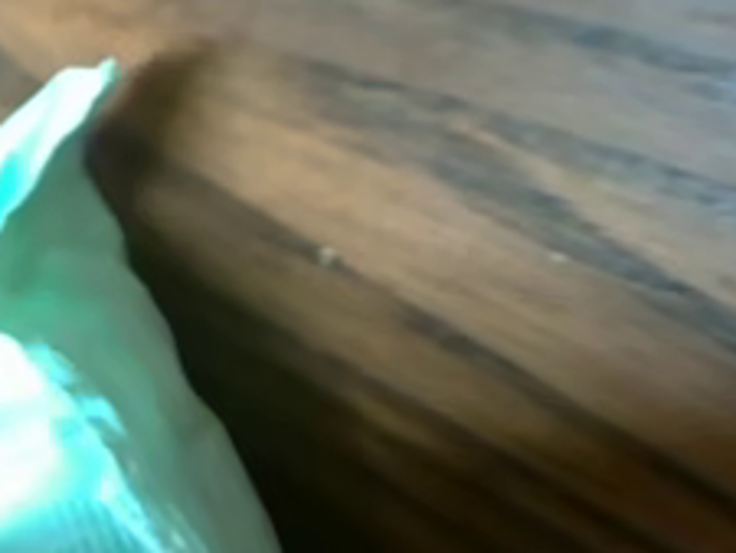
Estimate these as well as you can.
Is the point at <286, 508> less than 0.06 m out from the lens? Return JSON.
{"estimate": false}
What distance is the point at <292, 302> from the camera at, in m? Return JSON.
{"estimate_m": 0.09}
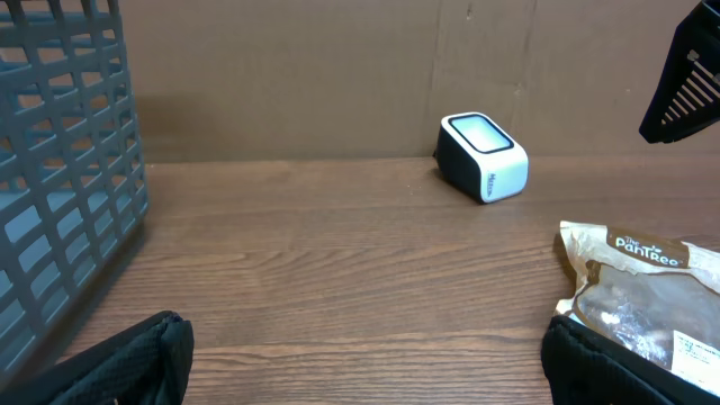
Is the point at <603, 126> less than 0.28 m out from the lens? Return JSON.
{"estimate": false}
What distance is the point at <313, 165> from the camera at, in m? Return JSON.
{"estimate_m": 0.59}
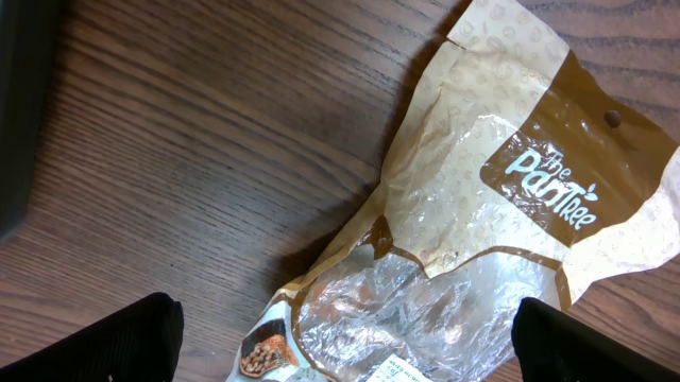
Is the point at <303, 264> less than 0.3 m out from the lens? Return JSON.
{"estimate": true}
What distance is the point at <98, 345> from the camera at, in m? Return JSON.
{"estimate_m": 0.07}
